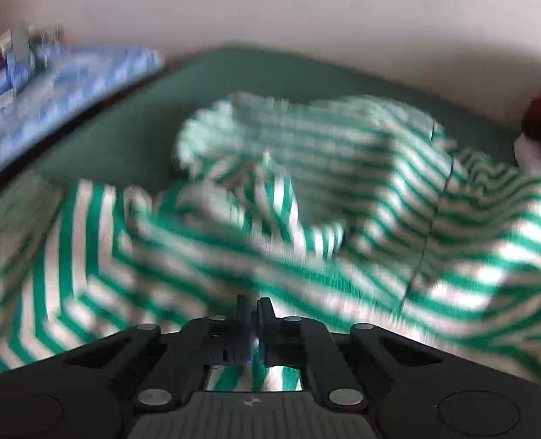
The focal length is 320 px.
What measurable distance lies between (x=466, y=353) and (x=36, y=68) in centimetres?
79.2

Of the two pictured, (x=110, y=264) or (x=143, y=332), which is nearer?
(x=143, y=332)

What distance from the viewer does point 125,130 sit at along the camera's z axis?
1.013 feet

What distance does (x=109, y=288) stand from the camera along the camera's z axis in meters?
0.18

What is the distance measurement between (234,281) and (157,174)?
130 millimetres

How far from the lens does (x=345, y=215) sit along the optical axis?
0.22 m

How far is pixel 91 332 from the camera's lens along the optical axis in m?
0.17

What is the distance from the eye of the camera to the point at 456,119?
33.9 cm

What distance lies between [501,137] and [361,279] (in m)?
0.31

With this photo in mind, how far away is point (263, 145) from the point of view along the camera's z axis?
0.25m

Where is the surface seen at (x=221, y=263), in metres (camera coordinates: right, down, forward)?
(-0.028, 0.025, 0.187)

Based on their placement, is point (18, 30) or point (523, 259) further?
point (18, 30)

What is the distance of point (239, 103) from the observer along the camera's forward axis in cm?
26.5

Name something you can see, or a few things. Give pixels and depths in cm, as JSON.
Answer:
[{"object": "shirt", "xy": [382, 201], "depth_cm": 21.1}]

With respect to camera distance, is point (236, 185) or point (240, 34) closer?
point (236, 185)

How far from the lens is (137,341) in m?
0.08

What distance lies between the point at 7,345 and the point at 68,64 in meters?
0.57

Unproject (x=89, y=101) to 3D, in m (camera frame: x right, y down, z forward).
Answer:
(-0.277, -0.187, 0.429)
